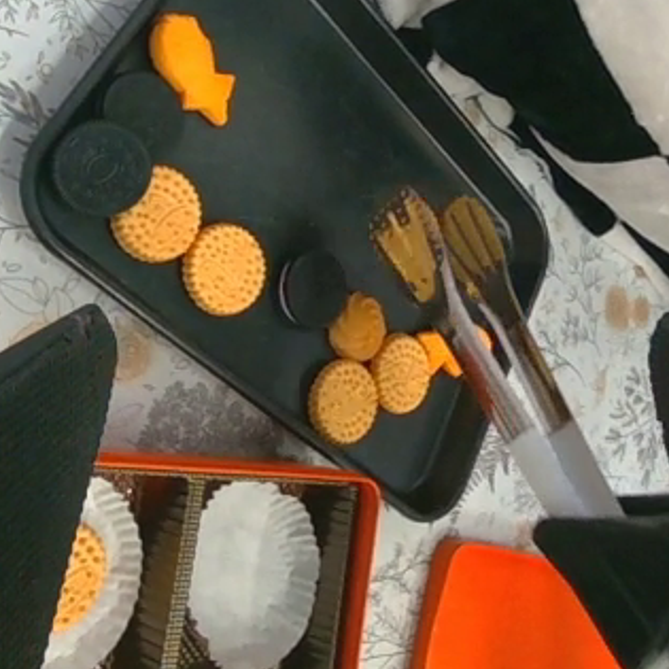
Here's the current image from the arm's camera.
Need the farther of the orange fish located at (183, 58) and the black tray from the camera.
black tray

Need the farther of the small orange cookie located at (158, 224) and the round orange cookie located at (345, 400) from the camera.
round orange cookie

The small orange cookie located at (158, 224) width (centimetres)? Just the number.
4.8

